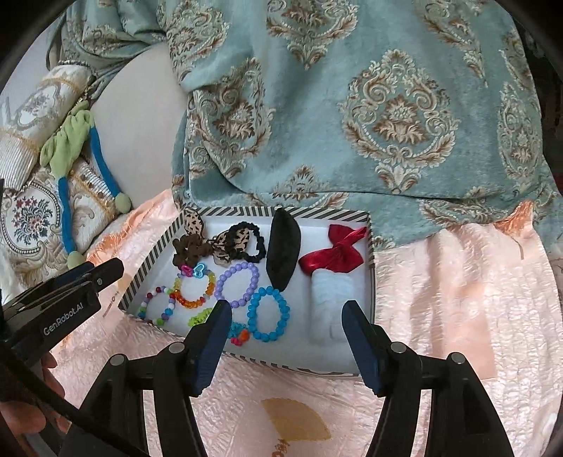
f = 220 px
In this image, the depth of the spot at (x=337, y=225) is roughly 0.321 metres.
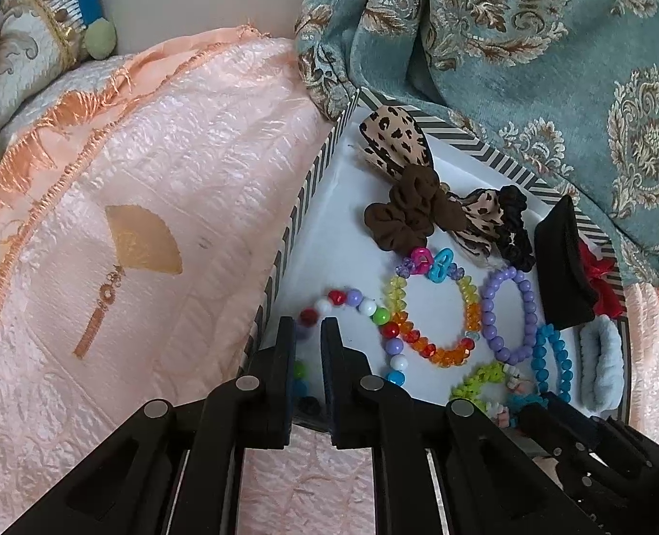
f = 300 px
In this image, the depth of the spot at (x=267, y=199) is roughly 0.188 metres.
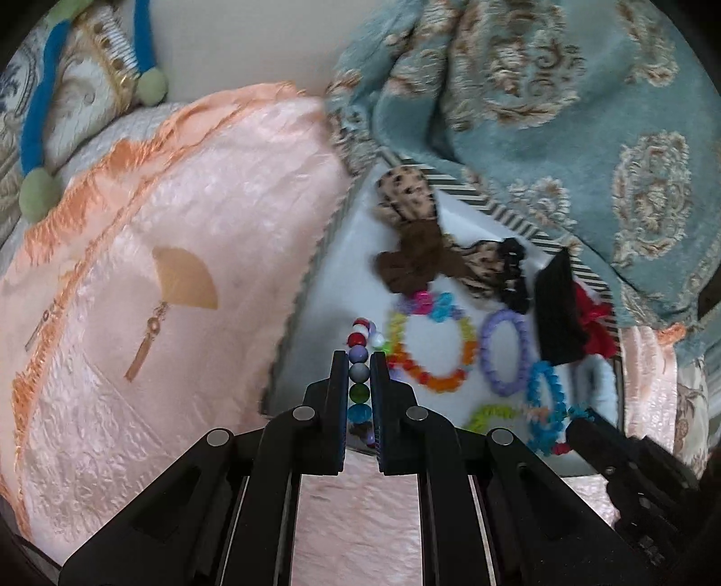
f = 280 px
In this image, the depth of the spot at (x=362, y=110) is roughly 0.244 metres.
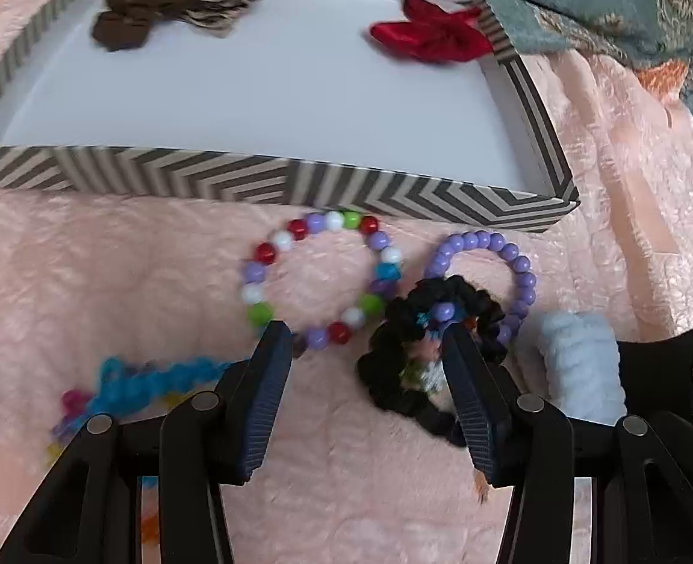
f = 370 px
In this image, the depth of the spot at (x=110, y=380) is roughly 0.117 metres.
